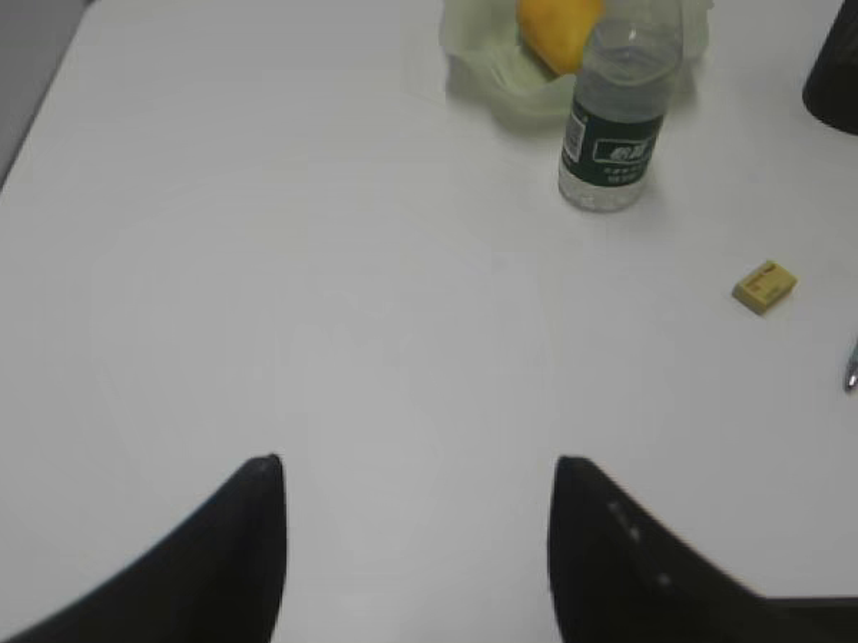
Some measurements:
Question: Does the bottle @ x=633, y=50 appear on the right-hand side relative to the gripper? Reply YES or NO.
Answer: YES.

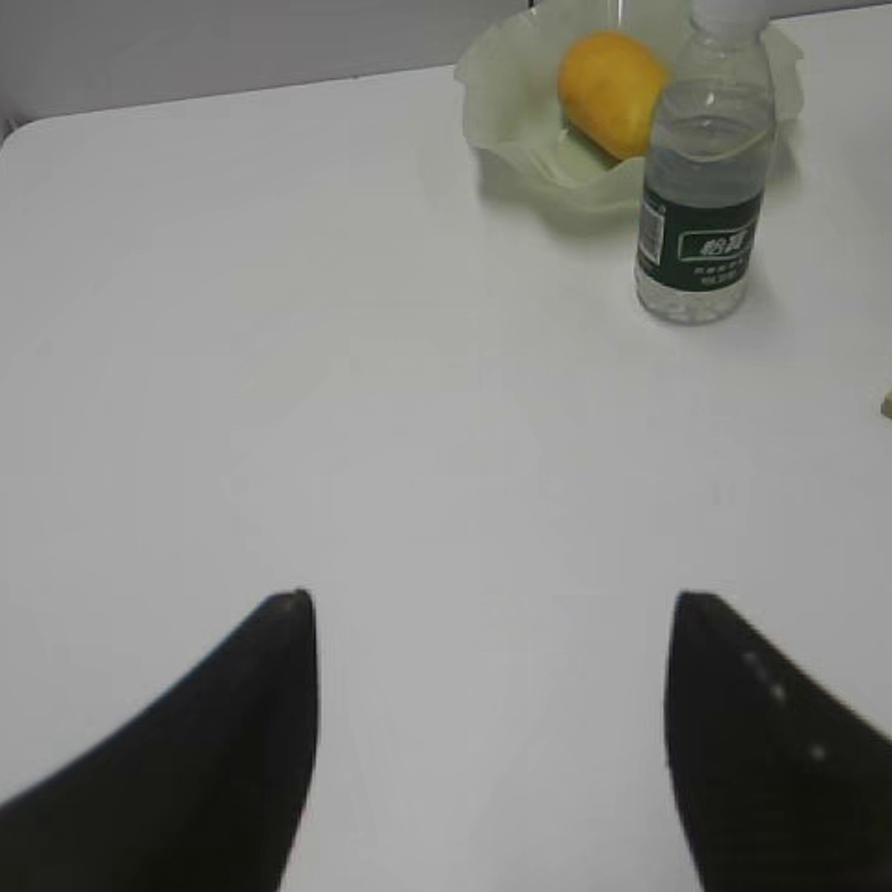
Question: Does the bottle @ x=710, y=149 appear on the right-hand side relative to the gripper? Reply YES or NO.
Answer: YES.

